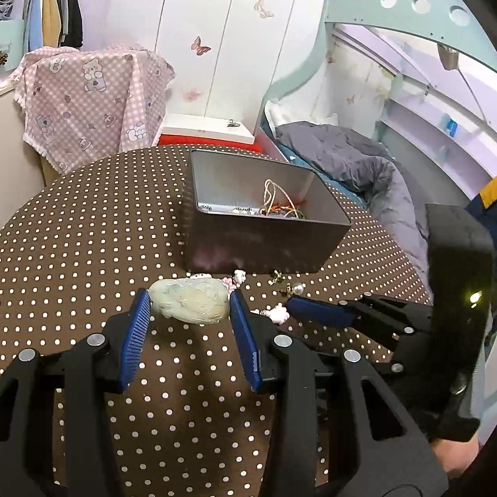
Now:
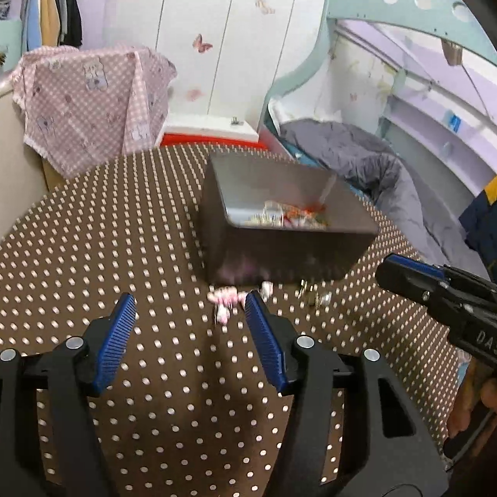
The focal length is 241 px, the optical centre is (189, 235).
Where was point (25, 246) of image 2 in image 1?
[23, 234]
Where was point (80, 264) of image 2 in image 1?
[71, 250]
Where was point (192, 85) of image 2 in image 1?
[190, 87]
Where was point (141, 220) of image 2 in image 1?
[128, 213]
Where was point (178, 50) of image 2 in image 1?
[177, 52]
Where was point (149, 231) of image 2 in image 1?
[135, 223]
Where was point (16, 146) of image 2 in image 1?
[16, 144]
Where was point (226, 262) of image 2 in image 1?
[202, 250]
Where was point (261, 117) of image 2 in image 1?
[257, 120]
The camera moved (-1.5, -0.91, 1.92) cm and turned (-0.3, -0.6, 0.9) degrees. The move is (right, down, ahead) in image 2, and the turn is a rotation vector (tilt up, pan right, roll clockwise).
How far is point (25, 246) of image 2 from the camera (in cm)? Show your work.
Same point in image 1: (23, 234)
Lens distortion: too large to triangulate
Depth by eye ≈ 18.2 cm
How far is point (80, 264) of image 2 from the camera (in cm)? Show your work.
Same point in image 1: (71, 250)
Lens distortion: too large to triangulate
Depth by eye ≈ 18.0 cm
